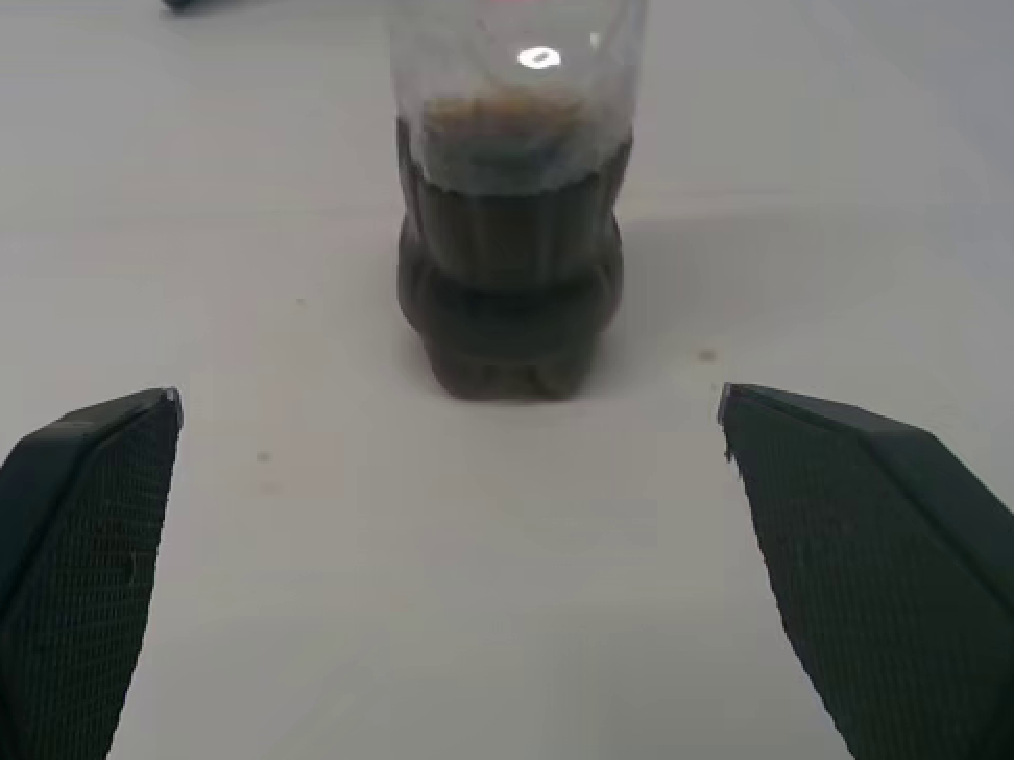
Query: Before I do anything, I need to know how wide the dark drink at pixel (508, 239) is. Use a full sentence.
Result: Edge to edge, the dark drink at pixel (508, 239) spans 5.7 cm.
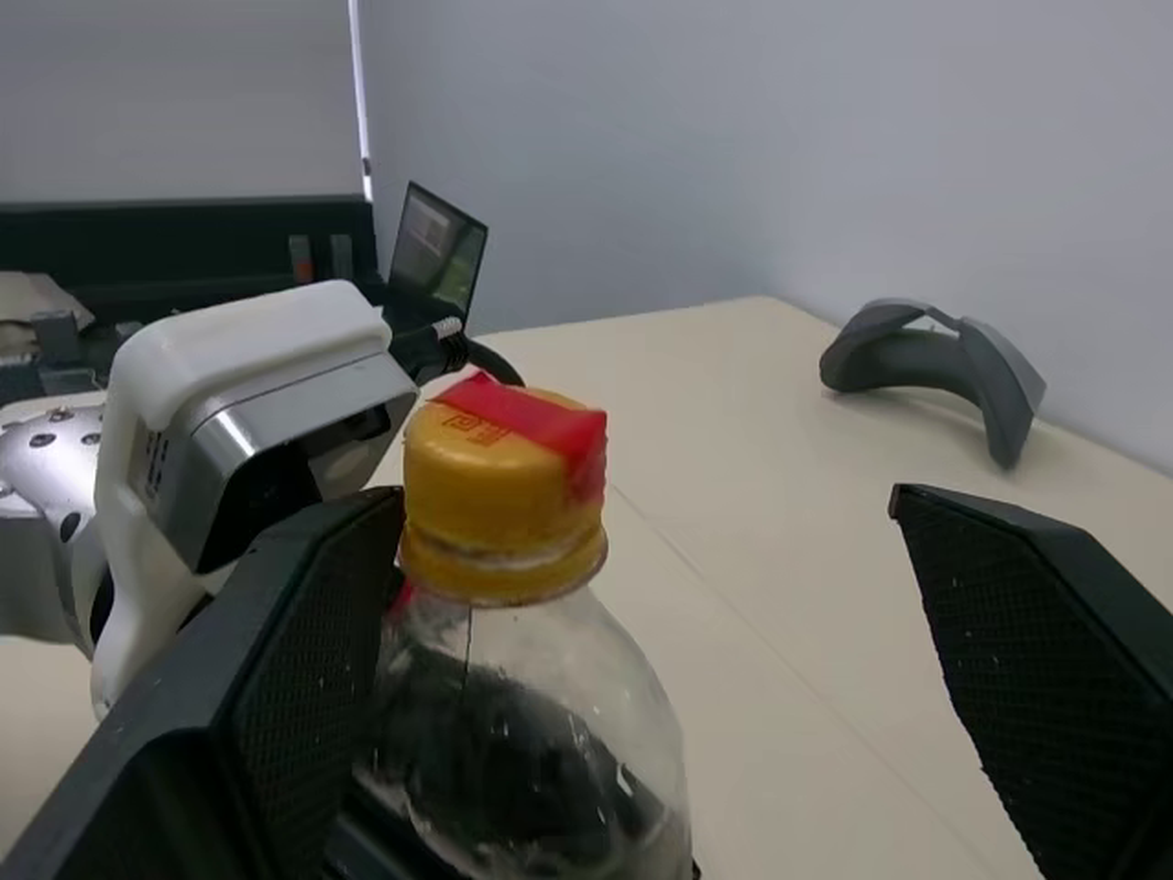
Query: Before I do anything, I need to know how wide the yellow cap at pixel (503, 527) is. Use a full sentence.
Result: Edge to edge, the yellow cap at pixel (503, 527) spans 2.6 cm.
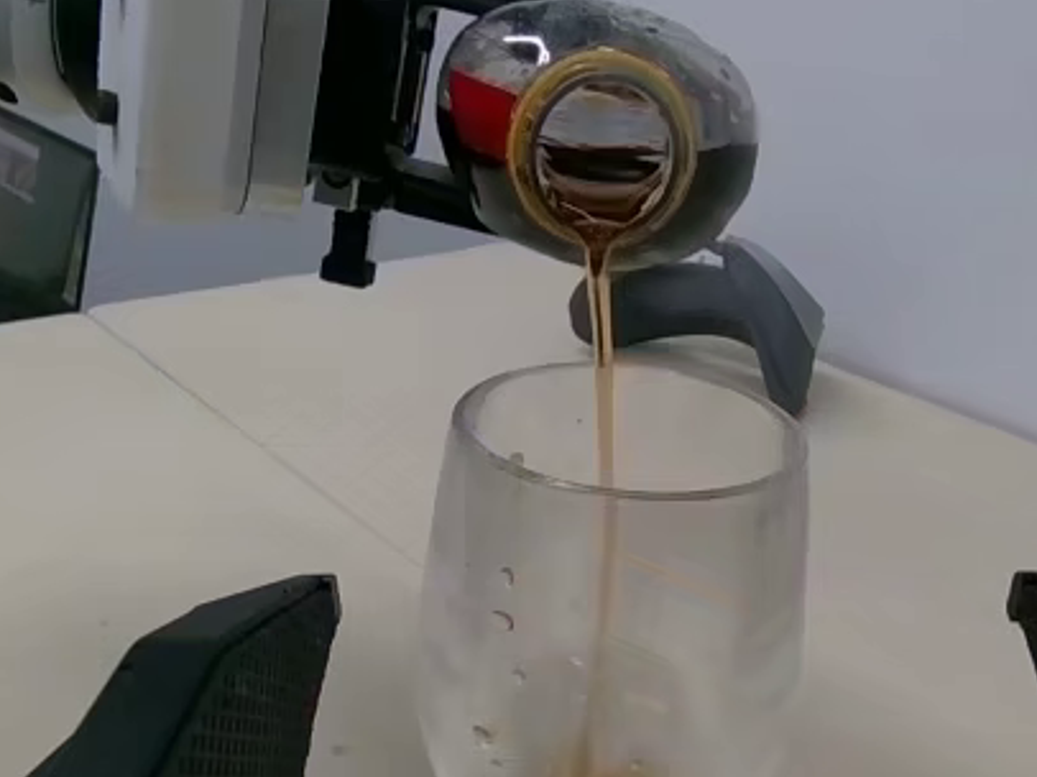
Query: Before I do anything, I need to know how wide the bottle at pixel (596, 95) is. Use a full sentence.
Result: Edge to edge, the bottle at pixel (596, 95) spans 5.8 cm.
